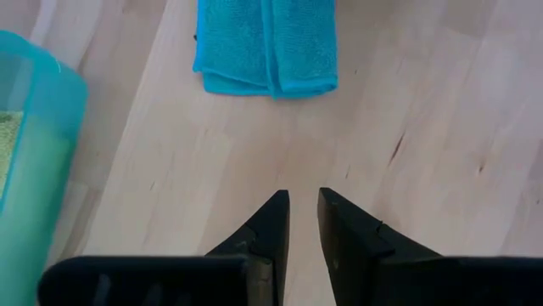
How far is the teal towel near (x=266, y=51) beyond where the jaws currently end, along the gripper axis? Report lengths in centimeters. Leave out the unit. 16.3
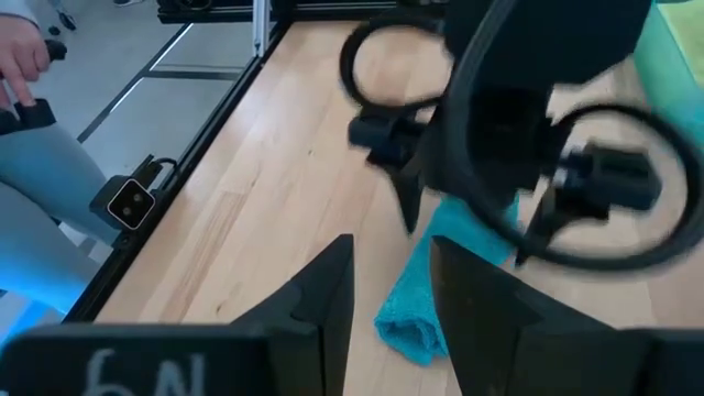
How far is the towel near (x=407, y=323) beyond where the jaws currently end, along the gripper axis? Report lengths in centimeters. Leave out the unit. 13.4
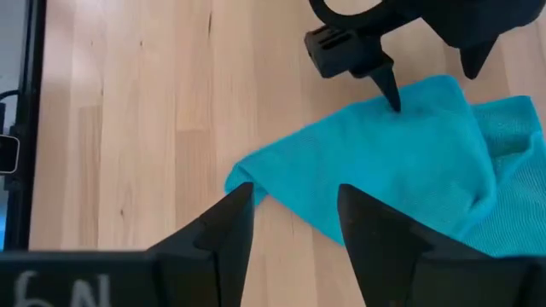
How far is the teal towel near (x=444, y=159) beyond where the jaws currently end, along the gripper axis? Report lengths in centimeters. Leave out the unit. 13.5
